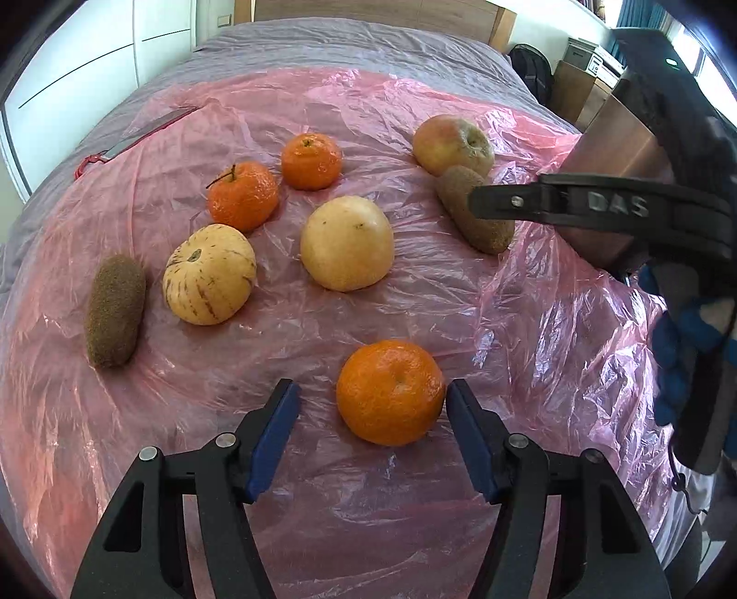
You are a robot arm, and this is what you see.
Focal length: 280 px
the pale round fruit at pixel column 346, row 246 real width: 48 mm
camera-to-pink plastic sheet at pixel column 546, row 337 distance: 142 mm
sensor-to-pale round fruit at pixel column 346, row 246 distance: 133 mm
